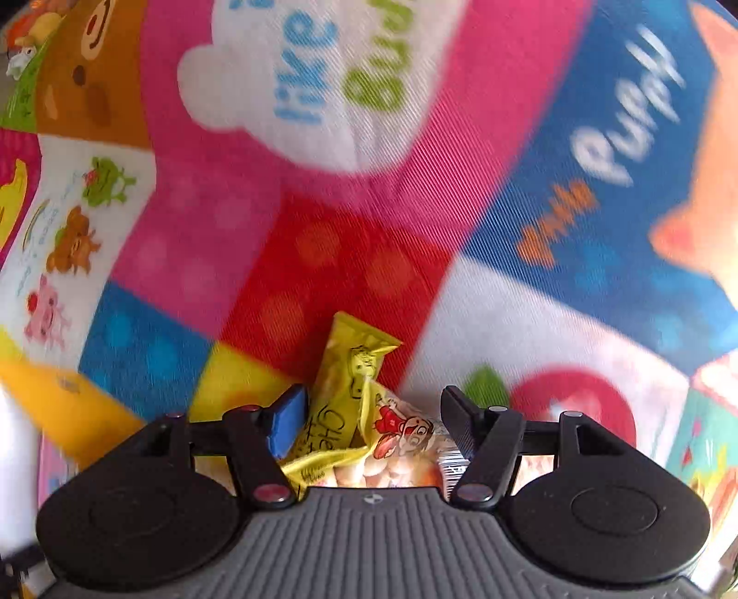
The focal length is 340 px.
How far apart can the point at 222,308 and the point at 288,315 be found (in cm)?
3.8

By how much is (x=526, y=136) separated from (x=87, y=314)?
266mm

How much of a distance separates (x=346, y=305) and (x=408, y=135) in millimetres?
87

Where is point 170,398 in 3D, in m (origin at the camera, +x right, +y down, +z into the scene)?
(-0.114, 0.048, 0.166)

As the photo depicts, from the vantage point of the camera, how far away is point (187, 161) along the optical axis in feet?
0.57

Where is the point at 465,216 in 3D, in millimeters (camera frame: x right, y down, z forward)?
(42, -44, 151)

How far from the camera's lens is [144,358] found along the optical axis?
170 mm

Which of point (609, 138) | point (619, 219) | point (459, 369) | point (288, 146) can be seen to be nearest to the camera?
point (609, 138)

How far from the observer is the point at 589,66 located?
0.251 feet

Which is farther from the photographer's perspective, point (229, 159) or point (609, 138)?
point (229, 159)

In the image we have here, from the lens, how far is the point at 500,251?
0.16 meters

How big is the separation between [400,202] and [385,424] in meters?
0.10

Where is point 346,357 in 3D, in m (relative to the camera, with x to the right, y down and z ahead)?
(-0.010, 0.017, 0.130)

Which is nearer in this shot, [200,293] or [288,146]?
[288,146]

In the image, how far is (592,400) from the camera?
165mm

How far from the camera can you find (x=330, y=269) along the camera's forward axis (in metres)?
0.18

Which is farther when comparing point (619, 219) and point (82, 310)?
point (82, 310)

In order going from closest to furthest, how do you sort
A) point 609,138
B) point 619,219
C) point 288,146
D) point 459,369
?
point 609,138 → point 619,219 → point 288,146 → point 459,369

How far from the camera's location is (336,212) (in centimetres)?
17.5

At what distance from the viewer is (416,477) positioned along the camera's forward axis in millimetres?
133

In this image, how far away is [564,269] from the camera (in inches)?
5.96

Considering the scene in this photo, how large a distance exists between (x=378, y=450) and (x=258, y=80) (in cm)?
16.3

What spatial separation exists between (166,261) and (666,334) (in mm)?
302
